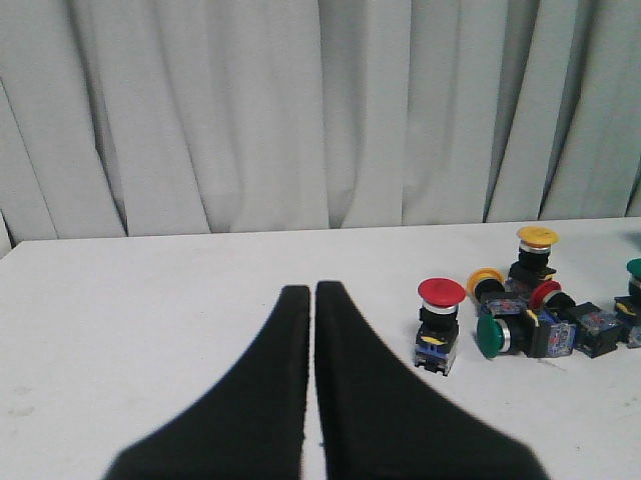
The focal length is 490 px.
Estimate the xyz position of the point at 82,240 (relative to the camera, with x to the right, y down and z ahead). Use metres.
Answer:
(-0.339, 0.032, 0.703)

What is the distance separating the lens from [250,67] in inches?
23.90

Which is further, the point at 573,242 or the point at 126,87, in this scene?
the point at 573,242

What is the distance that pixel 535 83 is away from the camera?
0.602 m

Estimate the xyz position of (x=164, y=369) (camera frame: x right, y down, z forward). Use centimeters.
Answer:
(-14.7, 14.3, 46.4)

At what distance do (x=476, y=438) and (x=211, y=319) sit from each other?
1.657ft

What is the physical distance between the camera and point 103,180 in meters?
0.651

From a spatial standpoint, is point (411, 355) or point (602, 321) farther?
point (411, 355)

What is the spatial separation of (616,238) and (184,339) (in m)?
0.594

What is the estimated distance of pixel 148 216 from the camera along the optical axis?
681 mm

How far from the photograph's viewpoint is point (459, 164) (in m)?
0.653

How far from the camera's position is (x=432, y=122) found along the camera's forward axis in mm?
623

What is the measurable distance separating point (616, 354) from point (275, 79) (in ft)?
1.536

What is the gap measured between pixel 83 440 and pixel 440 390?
0.291 meters

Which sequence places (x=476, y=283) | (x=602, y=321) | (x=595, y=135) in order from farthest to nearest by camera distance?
1. (x=595, y=135)
2. (x=476, y=283)
3. (x=602, y=321)

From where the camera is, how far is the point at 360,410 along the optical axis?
0.071 meters

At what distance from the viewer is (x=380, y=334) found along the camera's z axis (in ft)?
1.661

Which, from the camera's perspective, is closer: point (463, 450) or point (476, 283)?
point (463, 450)

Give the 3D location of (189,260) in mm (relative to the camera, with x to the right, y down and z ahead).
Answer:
(-177, 58, 664)

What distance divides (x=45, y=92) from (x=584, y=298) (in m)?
0.679

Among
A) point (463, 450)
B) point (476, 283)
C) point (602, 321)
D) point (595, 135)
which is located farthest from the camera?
point (595, 135)

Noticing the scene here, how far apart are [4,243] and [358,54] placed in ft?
1.717

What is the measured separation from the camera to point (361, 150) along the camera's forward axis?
25.68 inches
